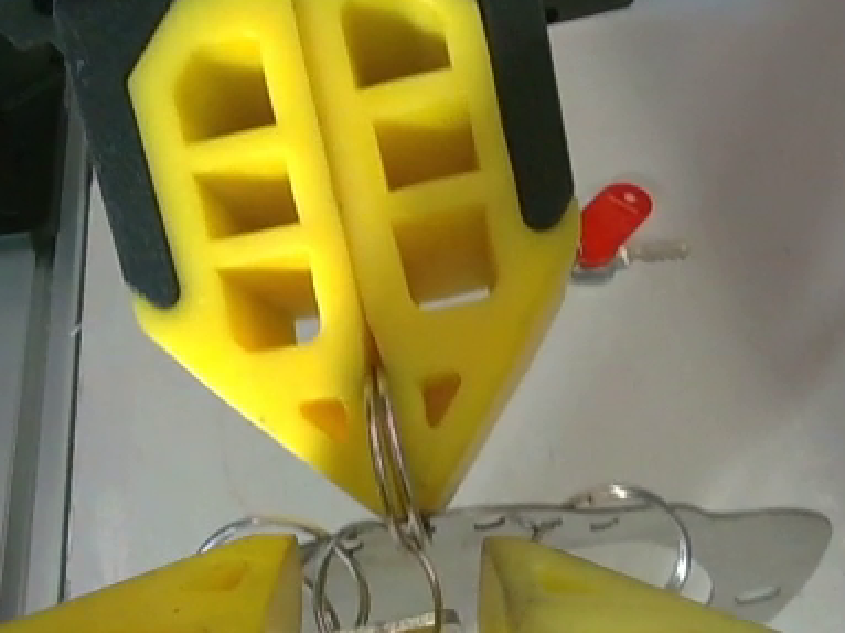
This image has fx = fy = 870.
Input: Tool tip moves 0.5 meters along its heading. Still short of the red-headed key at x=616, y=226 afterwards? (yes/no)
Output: no
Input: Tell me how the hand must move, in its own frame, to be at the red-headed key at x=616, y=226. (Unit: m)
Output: right by 0.092 meters; down by 0.070 meters; forward by 0.252 meters
